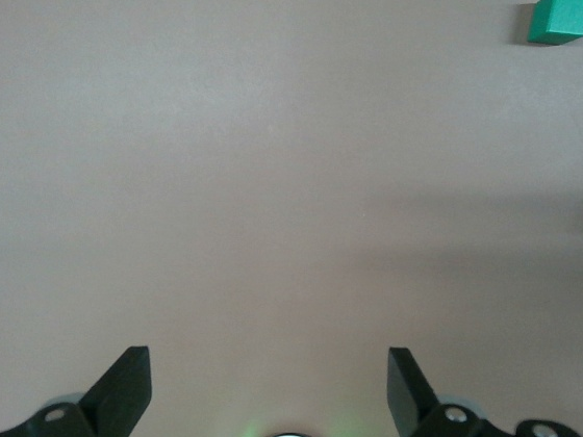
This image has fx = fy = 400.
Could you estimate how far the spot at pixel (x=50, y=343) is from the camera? Approx. 71.4 centimeters
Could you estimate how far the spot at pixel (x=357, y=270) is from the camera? Approx. 64.2 centimeters
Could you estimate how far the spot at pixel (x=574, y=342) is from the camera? Approx. 63.7 centimeters
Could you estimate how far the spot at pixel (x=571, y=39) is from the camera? Approx. 52.8 centimeters
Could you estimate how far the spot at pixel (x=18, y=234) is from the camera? Approx. 67.7 centimeters
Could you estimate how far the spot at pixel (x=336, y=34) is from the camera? Approx. 57.6 centimeters
